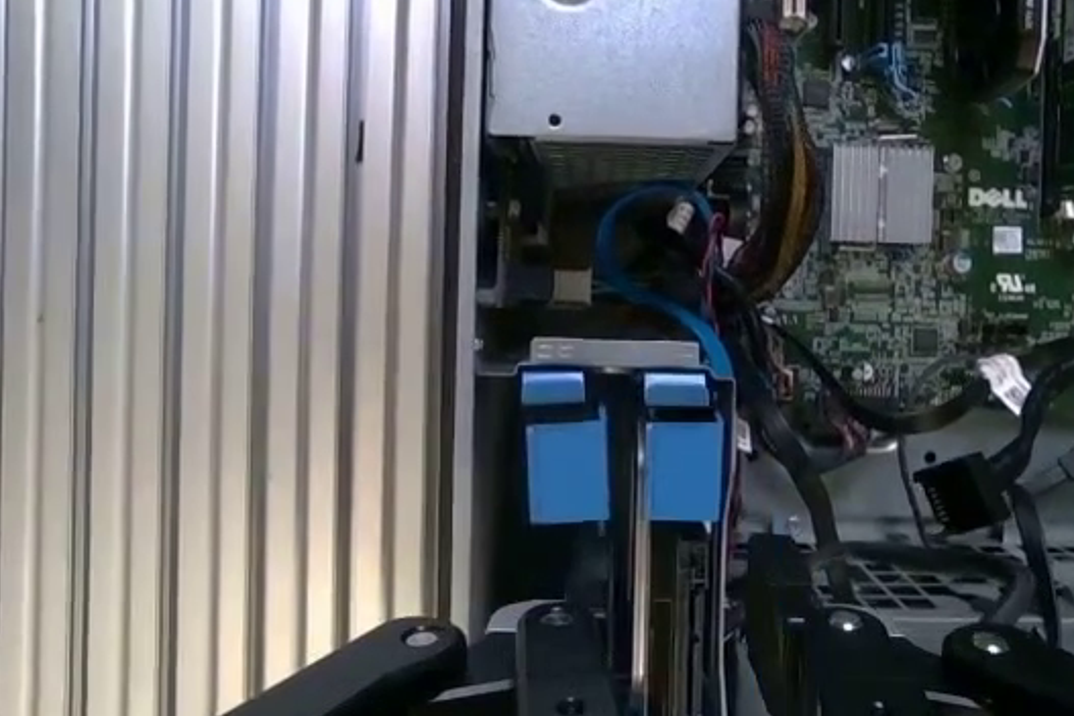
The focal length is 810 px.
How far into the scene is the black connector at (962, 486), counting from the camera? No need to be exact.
It's 16 cm away.
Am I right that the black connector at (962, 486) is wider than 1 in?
Nope.
